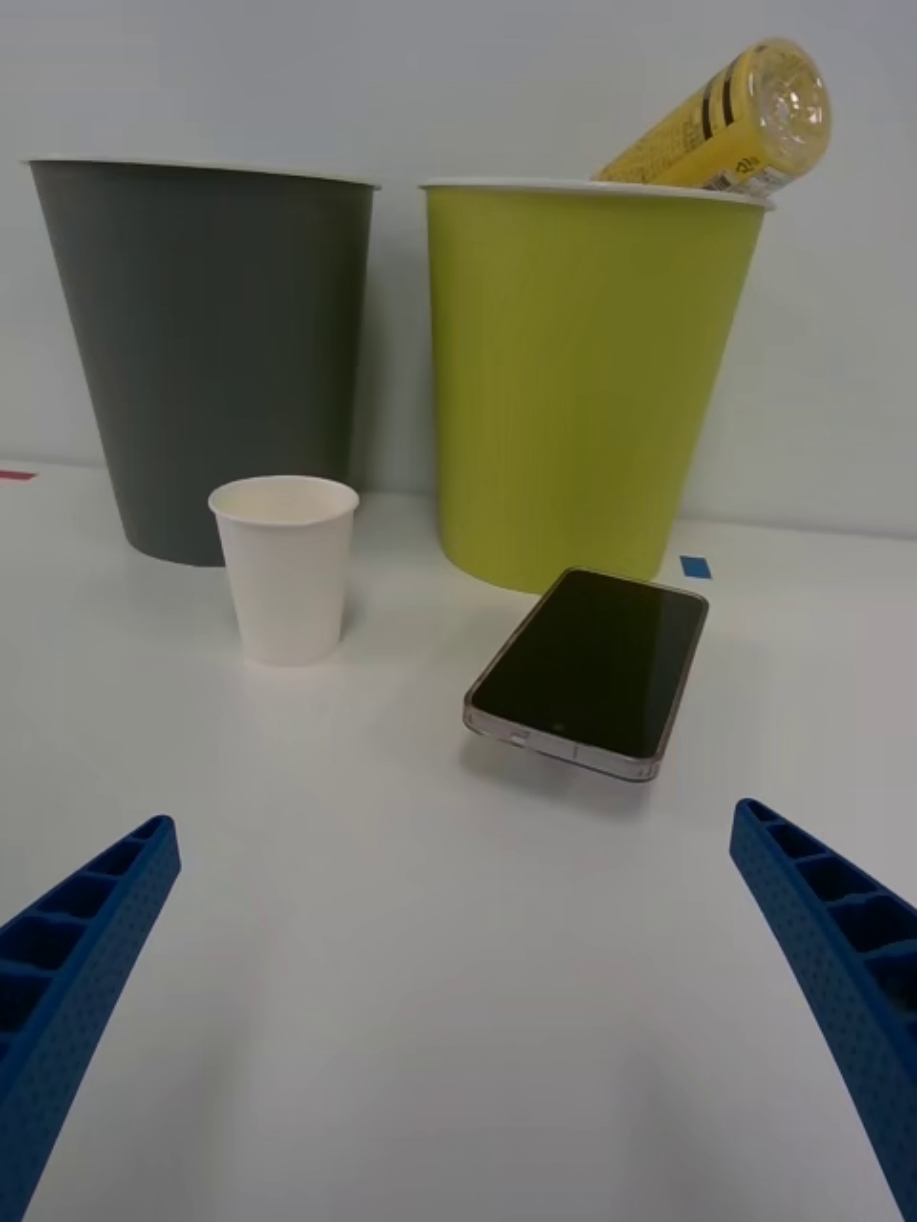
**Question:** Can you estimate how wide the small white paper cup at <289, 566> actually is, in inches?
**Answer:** Around 2.4 in.

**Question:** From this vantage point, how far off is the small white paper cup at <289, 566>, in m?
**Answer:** Around 0.353 m.

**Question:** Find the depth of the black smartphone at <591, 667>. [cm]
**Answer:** Around 33.0 cm.

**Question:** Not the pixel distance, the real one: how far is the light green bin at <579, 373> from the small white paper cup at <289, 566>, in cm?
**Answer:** Around 18.9 cm.

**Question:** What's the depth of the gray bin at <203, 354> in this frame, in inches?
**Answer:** Around 16.3 in.

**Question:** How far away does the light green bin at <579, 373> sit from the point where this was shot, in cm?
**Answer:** Around 40.7 cm.

